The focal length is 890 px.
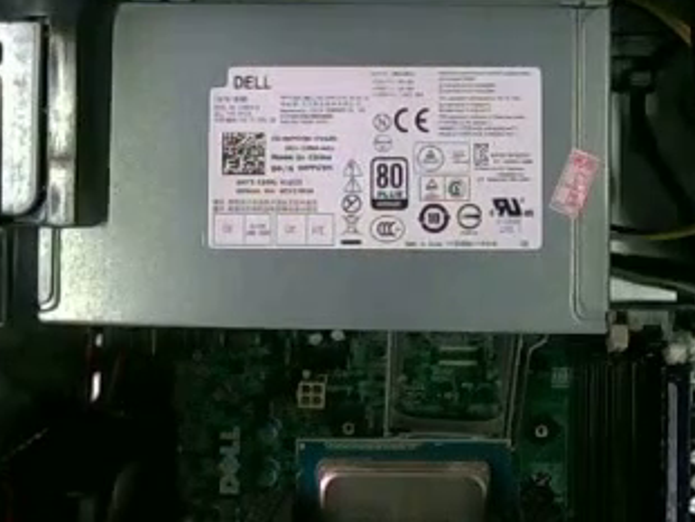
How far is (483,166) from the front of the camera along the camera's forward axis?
8.08 inches

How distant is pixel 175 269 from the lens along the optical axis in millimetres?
209

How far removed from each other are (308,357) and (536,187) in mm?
167

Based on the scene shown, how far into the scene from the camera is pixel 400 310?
8.20 inches

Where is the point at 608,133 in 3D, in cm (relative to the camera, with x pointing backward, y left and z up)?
(-20.4, -6.1, 3.0)

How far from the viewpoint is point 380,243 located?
207 mm

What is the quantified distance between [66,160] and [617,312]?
230 millimetres

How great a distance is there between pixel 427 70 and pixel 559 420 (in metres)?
0.192

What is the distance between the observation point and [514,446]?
0.347 m

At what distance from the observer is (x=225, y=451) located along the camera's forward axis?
35.5cm

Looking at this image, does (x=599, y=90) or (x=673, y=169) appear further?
(x=673, y=169)

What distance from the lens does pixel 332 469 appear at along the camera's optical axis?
156mm

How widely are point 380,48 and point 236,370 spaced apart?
183 mm

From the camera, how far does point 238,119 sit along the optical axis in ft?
0.675

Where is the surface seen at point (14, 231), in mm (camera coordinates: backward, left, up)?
(-204, 76, 7)

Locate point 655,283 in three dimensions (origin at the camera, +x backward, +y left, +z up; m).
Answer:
(-0.345, -0.120, -0.008)

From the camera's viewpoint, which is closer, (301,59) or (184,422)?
(301,59)

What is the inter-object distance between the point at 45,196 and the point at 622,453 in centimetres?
24.4

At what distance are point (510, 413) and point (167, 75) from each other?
7.63 inches

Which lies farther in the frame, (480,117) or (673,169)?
(673,169)

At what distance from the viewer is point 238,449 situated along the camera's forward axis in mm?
355
